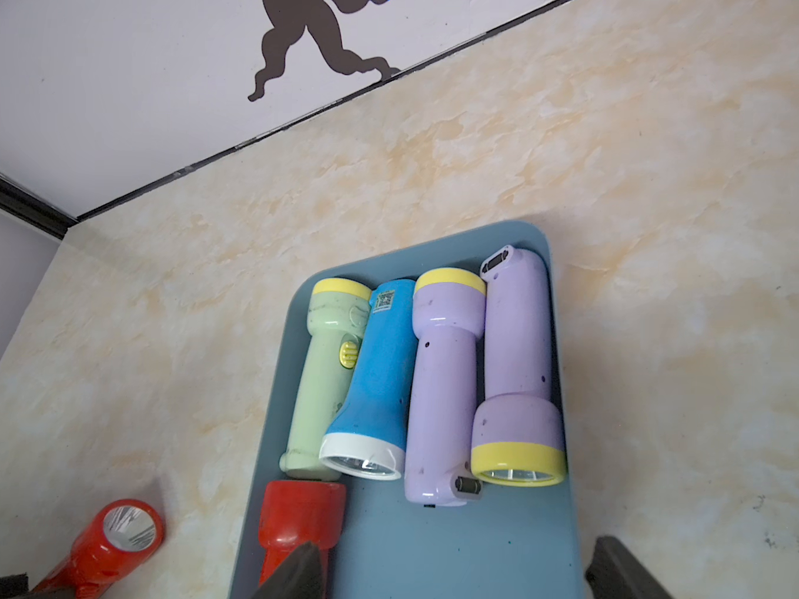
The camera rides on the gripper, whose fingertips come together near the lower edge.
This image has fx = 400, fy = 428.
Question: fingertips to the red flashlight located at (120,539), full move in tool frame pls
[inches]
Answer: 9.4 in left, 6.0 in down, 5.0 in forward.

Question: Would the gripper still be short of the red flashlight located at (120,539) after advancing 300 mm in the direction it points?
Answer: No.

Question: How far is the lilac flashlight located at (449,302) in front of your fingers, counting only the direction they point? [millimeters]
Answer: 149 mm.

